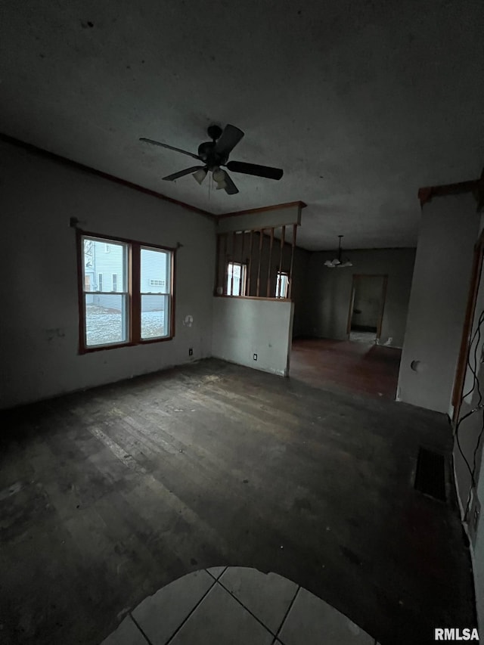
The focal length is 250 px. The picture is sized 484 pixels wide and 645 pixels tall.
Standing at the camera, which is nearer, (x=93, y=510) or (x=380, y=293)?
(x=93, y=510)

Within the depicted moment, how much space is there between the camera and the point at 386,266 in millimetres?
7352

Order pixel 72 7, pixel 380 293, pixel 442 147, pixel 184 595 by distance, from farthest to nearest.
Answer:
pixel 380 293 > pixel 442 147 > pixel 72 7 > pixel 184 595

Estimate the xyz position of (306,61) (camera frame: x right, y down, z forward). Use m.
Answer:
(0.40, -1.60, 1.56)

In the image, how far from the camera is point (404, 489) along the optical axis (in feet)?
6.31

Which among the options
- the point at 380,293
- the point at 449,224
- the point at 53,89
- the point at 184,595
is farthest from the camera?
the point at 380,293

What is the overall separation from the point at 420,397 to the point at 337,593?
291cm

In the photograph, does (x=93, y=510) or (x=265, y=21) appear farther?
(x=93, y=510)

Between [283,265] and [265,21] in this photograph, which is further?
[283,265]

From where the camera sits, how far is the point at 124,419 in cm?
277

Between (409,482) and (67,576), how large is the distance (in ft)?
7.57

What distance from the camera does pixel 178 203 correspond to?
427 cm

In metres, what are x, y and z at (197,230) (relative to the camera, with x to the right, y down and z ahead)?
(-0.83, -1.70, 4.70)

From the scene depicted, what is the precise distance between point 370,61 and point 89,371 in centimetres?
414

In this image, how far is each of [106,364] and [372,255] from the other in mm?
7444

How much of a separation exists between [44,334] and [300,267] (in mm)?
6949

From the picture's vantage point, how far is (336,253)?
8.08m

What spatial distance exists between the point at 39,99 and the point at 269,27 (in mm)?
1879

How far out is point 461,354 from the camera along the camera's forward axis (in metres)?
2.98

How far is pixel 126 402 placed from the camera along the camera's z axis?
3.16 m

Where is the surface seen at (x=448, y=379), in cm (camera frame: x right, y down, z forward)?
(260, 72, 320)

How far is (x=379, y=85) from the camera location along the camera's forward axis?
1680 millimetres

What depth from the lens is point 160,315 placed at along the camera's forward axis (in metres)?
4.42
